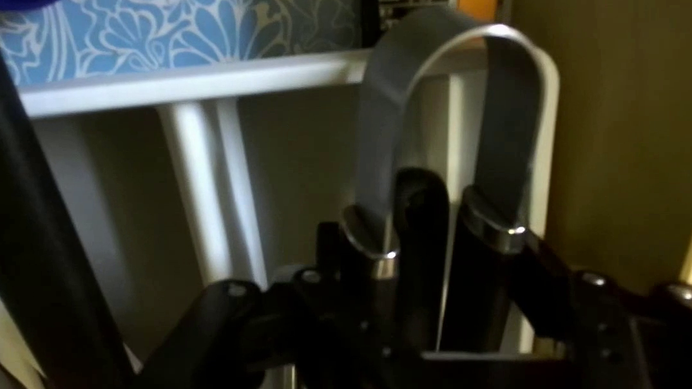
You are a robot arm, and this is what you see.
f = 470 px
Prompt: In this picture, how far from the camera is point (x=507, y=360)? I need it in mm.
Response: Looks like 96 millimetres.

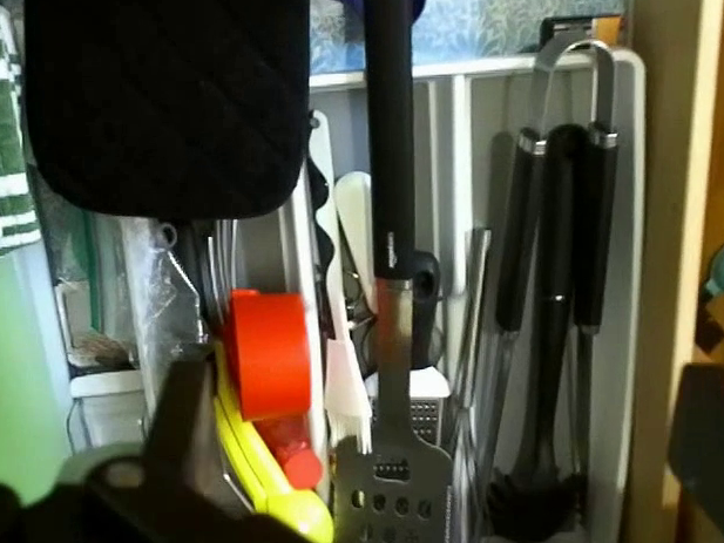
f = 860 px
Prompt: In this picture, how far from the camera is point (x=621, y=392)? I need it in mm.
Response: Looks like 638 millimetres.

